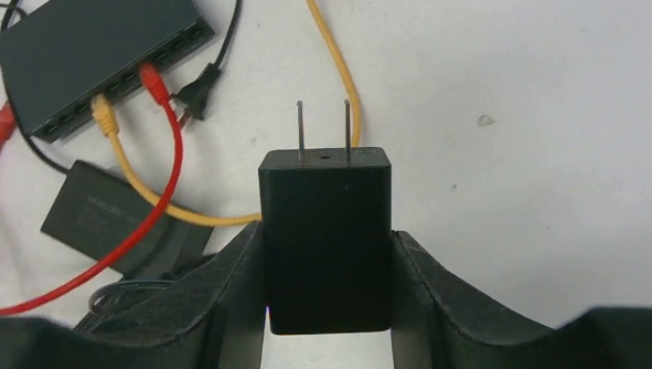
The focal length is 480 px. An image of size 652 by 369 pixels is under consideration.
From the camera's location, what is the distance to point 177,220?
325mm

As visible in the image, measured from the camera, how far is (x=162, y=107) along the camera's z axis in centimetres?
35.4

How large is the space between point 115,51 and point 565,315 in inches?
14.59

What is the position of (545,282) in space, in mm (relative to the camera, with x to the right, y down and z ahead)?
(146, 65, 314)

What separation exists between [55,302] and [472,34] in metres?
0.373

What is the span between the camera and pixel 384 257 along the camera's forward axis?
0.426 feet

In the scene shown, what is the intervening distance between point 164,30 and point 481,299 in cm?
34.2

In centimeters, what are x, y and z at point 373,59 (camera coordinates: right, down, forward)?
(3.6, -9.5, 36.1)

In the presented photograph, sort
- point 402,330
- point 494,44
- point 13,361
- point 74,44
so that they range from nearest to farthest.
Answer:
1. point 13,361
2. point 402,330
3. point 494,44
4. point 74,44

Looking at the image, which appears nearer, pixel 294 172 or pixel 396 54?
pixel 294 172

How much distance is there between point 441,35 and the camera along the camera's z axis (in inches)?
14.00

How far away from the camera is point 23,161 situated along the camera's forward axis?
39.4 centimetres

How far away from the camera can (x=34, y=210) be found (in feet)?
1.261

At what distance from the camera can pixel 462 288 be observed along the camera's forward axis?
0.305 ft

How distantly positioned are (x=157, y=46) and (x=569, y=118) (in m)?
0.304

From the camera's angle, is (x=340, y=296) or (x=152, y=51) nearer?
(x=340, y=296)

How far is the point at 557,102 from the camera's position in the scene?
33.3cm
